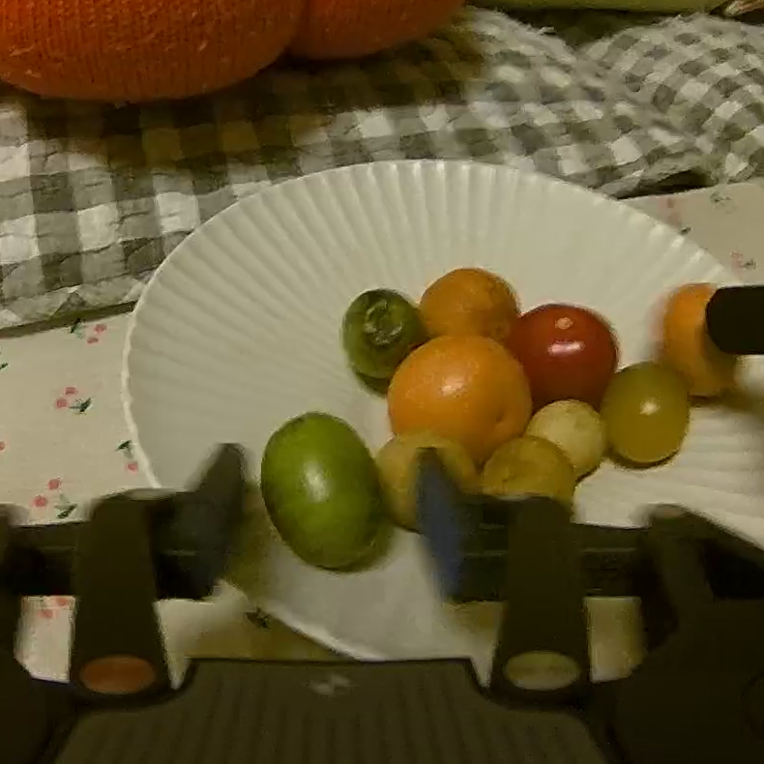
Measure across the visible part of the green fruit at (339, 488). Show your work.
True span ≈ 2.5 cm
Edge pixels: (270, 518), (379, 472)
Apparent span = sqrt((379 - 270)^2 + (518 - 472)^2) = 118 px
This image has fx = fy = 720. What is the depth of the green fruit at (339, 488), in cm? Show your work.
Distance = focal length * true span / apparent span = 720 * 2.5 / 118 = 15.3 cm
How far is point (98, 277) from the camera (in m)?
0.256
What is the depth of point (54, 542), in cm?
9.4
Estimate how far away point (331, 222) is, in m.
0.271
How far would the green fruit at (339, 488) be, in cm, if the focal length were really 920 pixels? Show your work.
Distance = focal length * true span / apparent span = 920 * 2.5 / 118 = 19.5 cm
